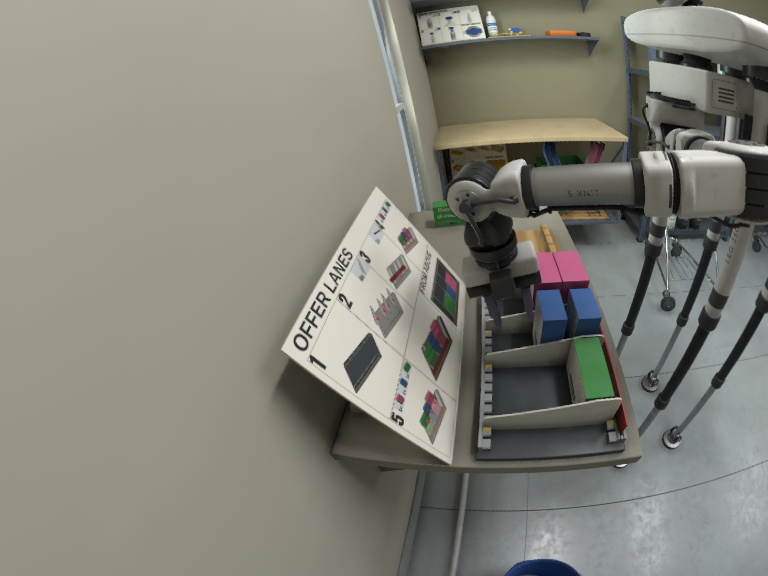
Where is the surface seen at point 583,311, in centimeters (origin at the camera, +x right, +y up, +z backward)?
(30.9, -3.6, -44.5)

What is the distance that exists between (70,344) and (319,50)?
24.07 inches

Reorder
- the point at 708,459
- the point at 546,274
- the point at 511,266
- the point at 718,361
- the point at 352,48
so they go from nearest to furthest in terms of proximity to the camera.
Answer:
the point at 511,266, the point at 546,274, the point at 352,48, the point at 708,459, the point at 718,361

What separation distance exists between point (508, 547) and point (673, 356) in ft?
4.100

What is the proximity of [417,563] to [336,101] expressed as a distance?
55.90 inches

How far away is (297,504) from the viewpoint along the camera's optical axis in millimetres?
388

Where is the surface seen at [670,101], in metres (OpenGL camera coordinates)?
(0.527, 0.343, -0.370)

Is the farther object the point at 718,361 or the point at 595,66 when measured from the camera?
the point at 595,66

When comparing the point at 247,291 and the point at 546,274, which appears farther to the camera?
the point at 546,274

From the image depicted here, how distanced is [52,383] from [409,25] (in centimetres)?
217.6

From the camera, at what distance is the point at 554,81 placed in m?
1.824

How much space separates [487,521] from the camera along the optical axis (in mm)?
965

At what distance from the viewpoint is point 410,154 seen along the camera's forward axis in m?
1.490

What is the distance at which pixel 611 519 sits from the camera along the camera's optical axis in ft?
2.615

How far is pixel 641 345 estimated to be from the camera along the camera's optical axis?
133.9cm

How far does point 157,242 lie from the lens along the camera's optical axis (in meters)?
0.230

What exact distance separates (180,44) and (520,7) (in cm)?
242.4

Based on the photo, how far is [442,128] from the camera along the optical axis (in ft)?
7.170

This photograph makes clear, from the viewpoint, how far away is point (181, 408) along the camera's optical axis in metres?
0.241

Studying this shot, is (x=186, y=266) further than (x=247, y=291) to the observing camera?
No

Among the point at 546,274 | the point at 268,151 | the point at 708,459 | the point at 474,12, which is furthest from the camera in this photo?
the point at 474,12

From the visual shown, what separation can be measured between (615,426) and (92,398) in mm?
597

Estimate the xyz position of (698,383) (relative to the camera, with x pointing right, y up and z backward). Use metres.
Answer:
(1.547, -0.470, -1.041)
